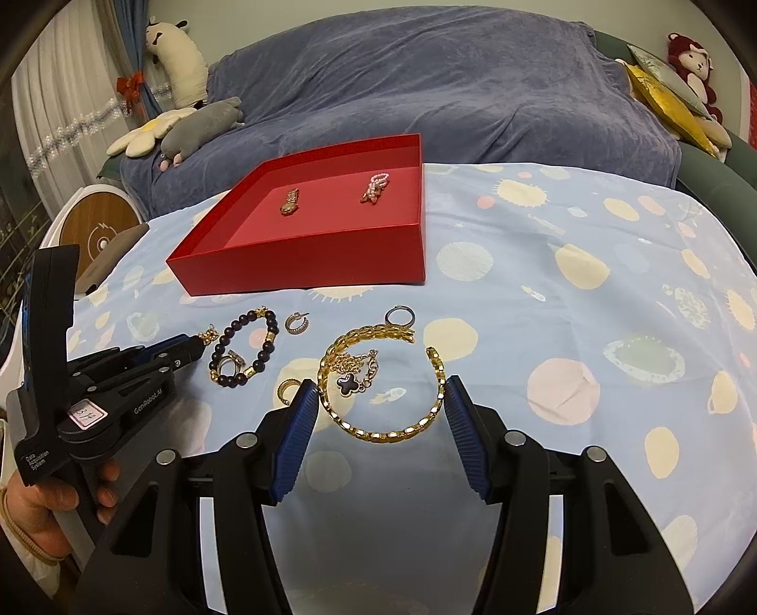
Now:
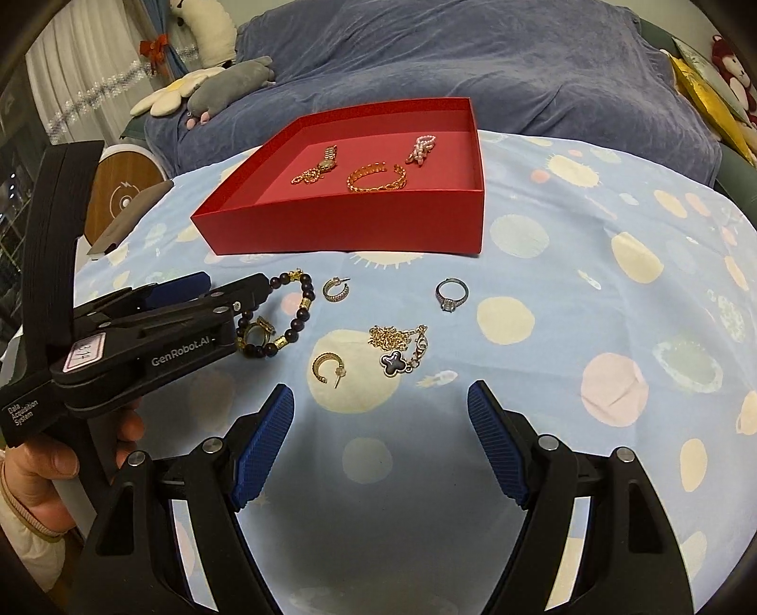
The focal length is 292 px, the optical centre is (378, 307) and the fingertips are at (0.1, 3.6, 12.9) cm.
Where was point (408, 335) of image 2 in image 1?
[360, 359]
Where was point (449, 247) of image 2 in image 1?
[397, 277]
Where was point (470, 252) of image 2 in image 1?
[415, 281]
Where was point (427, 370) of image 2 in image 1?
[378, 388]
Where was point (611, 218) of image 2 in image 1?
[556, 232]
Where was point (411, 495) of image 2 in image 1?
[370, 500]
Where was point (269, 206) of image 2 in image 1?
[237, 249]
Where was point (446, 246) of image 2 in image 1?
[394, 277]
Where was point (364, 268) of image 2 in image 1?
[321, 303]
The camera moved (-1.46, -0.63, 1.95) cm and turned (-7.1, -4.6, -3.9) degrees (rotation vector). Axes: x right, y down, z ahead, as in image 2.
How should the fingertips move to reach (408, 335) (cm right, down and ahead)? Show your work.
Match in image 1: (360, 359)
Lens distortion: small
With the camera's turn undone = (360, 359) rotated by (7.1, 4.6, 3.9) degrees = (381, 322)
Parallax in x = 381 - 408 = -27 px
Pixels from centre = 381 - 378 = 3 px
Depth = (focal length · move right - pixels from centre · move ahead) / parallax = (292 · (-1.46) - 3 · 1.95) / (-27) = (-426.32 - 5.85) / (-27) = -432.17 / (-27) = 16.0 cm
Right of the camera = (x - centre x) · depth / focal length = (408 - 378) · 16.0 / 292 = 1.6 cm
Down from the camera = (y - centre y) · depth / focal length = (335 - 307) · 16.0 / 292 = 1.5 cm
From the fingertips = (right, down, depth) - fingertips = (1.6, 1.5, 16.0) - (0.1, 3.6, 12.9) = (1.5, -2.1, 3.1) cm
Would closing now pinch that exact spot? no
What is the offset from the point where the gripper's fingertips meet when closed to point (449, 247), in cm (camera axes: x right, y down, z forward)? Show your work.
Match in image 1: (397, 277)
Lens distortion: too large to triangulate
Estimated depth ≈ 18.6 cm
Right of the camera ≈ 4.7 cm
Down from the camera ≈ -4.0 cm
From the fingertips = (right, down, depth) - fingertips = (4.7, -4.0, 18.6) - (0.1, 3.6, 12.9) = (4.6, -7.6, 5.7) cm
Would closing now pinch that exact spot? no
